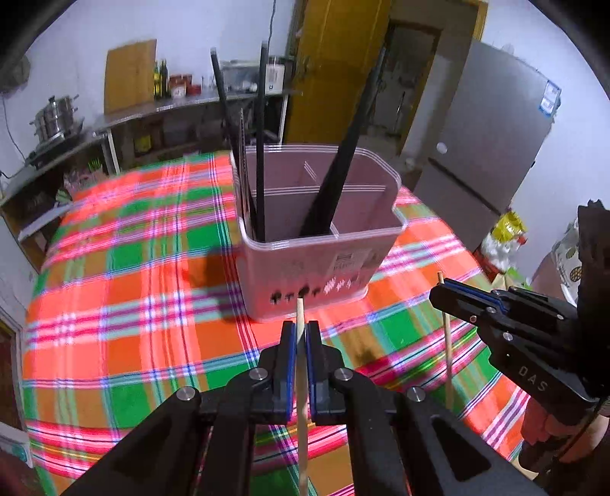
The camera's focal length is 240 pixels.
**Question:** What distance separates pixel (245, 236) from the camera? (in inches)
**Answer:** 6.3

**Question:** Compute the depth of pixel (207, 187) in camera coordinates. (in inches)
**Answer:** 14.1

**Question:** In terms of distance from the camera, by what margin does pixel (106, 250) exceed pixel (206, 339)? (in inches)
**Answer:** 1.3

